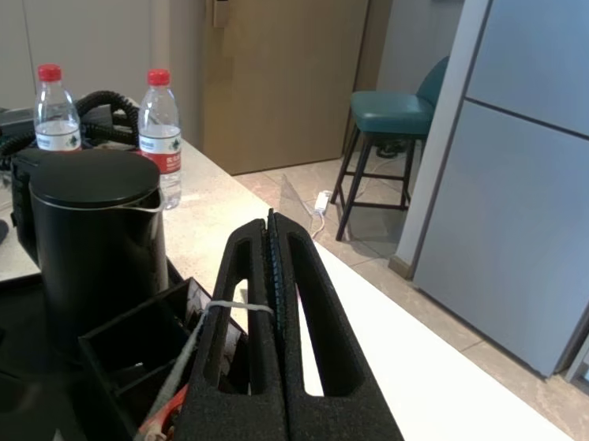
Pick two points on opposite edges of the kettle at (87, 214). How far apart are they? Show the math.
Physical size ≈ 17.1 cm
Edge pixels: (83, 150), (95, 326)
Apparent size = sqrt((95 - 83)^2 + (326 - 150)^2) = 176 px
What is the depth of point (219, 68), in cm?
260.4
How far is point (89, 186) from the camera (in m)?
0.445
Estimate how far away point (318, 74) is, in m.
2.852
